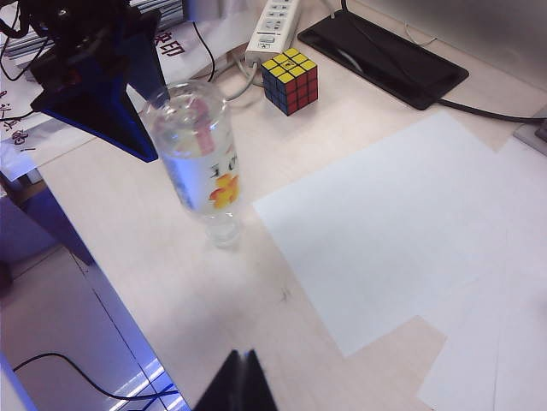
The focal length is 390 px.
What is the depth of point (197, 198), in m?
0.347
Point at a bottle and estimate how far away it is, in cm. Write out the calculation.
Location: (200, 166)
Endpoints: (169, 178), (236, 150)
Size in the image = sqrt((236 - 169)^2 + (178 - 150)^2) = 73 px
Actual size: about 6.1 cm
Depth = focal length * actual size / size in the image = 390 * 6.1 / 73 = 32.6 cm
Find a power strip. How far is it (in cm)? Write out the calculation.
Location: (274, 26)
Endpoints: (256, 23), (293, 38)
Size in the image = sqrt((293 - 256)^2 + (38 - 23)^2) = 40 px
Actual size: about 6.4 cm
Depth = focal length * actual size / size in the image = 390 * 6.4 / 40 = 62.4 cm
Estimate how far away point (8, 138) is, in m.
0.569
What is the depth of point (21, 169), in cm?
55.6
